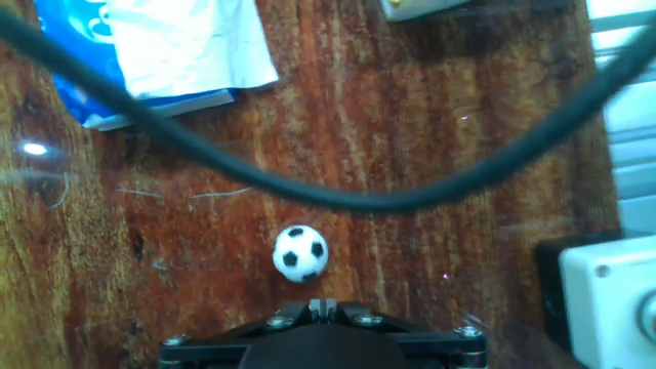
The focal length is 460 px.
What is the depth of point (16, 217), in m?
0.310
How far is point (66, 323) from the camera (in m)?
0.314
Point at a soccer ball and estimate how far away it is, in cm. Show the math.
Location: (301, 247)
Opposite edges: (300, 226), (300, 282)
Size in pixels = 282 − 226 = 56 px
Actual size ≈ 3.7 cm
Depth = focal length × actual size / size in pixels = 460 × 3.7 / 56 = 30.4 cm
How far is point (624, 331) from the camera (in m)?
0.257
